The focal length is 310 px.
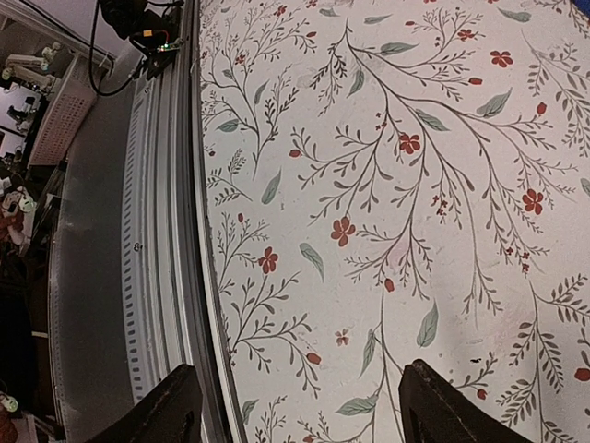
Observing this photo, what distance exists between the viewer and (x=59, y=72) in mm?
956

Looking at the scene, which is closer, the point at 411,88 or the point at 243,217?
the point at 411,88

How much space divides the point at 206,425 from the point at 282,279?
0.157 m

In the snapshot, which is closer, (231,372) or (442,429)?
(442,429)

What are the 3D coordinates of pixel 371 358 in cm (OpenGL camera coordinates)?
(4.6, -8.4, -17.4)

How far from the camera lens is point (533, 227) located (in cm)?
14.0

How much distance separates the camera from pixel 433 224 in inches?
6.84

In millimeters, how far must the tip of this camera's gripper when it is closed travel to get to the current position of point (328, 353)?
104

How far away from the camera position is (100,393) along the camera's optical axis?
0.343m

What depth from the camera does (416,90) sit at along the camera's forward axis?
19.9 cm

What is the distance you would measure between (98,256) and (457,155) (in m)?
0.477

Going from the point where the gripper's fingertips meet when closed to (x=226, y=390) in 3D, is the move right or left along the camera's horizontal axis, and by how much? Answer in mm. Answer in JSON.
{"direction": "left", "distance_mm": 59}

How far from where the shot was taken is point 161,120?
1.283ft

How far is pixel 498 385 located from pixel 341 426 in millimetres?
100

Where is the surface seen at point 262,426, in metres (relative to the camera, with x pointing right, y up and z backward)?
(-0.026, -0.156, -0.201)

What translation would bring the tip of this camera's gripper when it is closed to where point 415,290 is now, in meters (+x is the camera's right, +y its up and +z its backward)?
(0.068, 0.011, -0.077)

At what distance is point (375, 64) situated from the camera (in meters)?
0.223

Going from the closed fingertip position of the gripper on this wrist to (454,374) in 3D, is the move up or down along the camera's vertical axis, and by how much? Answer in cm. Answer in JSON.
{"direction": "down", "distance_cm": 3.4}

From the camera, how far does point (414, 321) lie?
0.545 ft

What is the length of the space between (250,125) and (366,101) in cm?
11.4

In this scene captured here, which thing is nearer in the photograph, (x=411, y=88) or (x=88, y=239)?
(x=411, y=88)

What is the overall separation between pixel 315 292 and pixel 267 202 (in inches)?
3.25

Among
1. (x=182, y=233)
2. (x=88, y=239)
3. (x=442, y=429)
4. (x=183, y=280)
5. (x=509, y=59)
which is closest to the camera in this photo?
(x=442, y=429)

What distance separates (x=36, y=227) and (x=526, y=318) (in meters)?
1.030

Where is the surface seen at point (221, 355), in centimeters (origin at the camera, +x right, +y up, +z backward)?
(-6.1, -11.2, -23.7)

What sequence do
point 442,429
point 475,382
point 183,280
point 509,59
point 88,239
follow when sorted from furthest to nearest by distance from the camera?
point 88,239 > point 183,280 > point 509,59 > point 475,382 > point 442,429

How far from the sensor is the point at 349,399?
0.174 meters
